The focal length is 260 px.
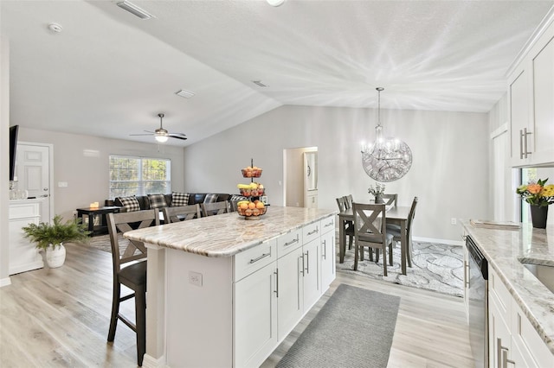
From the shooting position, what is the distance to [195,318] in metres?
1.58

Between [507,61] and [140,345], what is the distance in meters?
3.98

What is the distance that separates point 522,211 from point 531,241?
2572 mm

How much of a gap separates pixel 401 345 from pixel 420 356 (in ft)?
0.50

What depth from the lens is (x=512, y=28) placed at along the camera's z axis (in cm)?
193

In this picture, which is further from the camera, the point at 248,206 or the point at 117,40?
the point at 117,40

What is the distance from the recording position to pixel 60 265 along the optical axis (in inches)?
150

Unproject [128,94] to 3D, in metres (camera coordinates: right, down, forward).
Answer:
(-2.65, -1.60, 4.64)

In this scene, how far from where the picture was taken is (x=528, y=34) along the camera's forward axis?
2.01 metres

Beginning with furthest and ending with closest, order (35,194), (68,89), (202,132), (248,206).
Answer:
(202,132)
(35,194)
(68,89)
(248,206)

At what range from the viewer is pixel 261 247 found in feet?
5.57

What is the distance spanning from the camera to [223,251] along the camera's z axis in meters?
1.38

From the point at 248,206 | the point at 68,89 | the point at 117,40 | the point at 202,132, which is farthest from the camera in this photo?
the point at 202,132

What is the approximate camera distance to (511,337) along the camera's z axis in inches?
40.9

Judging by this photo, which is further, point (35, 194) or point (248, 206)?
point (35, 194)

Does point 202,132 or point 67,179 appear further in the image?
point 202,132

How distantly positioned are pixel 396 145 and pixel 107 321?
5506 millimetres

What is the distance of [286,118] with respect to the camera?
6.95m

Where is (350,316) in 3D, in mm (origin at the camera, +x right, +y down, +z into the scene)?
(698, 1267, 2475)

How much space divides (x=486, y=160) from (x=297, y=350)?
4.91 meters

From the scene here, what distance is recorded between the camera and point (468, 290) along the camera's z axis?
6.82ft

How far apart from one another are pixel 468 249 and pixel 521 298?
3.69 feet

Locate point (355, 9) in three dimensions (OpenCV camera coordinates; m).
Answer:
(0.62, -1.38, 2.05)
